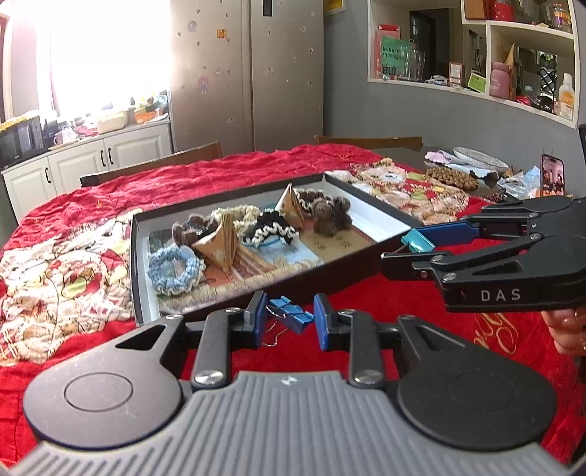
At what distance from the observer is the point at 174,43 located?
1025 millimetres

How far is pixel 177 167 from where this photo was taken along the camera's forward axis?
569 millimetres

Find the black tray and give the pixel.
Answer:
(136, 257)

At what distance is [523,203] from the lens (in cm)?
15.4

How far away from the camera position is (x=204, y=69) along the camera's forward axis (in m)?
1.168

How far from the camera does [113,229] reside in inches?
14.46

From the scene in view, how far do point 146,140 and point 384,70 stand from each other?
4.770ft

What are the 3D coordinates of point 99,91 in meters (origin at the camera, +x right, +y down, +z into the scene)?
(-1.461, -1.085, 1.498)

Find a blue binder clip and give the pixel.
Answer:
(290, 315)

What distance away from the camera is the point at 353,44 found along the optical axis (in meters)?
1.247

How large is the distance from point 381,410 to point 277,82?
159.5 centimetres

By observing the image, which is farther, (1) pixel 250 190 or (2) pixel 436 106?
(2) pixel 436 106

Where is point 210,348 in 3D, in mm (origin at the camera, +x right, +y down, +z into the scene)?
(-24, 35, 75)

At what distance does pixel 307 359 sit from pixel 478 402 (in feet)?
0.553

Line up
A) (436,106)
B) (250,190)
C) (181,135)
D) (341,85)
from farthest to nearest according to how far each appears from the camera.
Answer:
(341,85)
(181,135)
(436,106)
(250,190)

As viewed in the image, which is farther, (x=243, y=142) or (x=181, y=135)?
(x=243, y=142)

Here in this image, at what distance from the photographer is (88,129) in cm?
137.2

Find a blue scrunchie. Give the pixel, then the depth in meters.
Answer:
(174,269), 0.265 meters

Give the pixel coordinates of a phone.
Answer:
(553, 179)

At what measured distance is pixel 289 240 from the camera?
311 millimetres

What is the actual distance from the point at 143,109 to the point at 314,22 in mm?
1241
